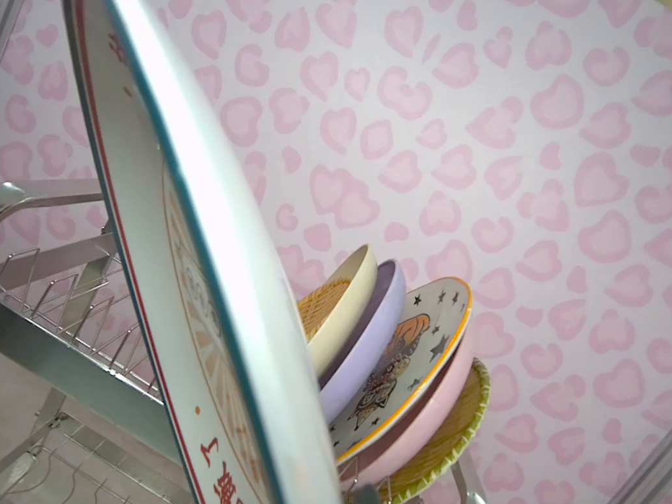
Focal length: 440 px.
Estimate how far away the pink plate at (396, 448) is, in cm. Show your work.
Physical size ~ 12.3 cm
Opposite edges: (351, 489), (472, 360)
Apparent size = sqrt((472 - 351)**2 + (489 - 360)**2) = 177 px
Depth = focal length * physical size / apparent size = 440 * 12.3 / 177 = 30.6 cm
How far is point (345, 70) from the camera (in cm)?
65.6
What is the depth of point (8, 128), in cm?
72.9
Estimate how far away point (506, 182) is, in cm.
64.5
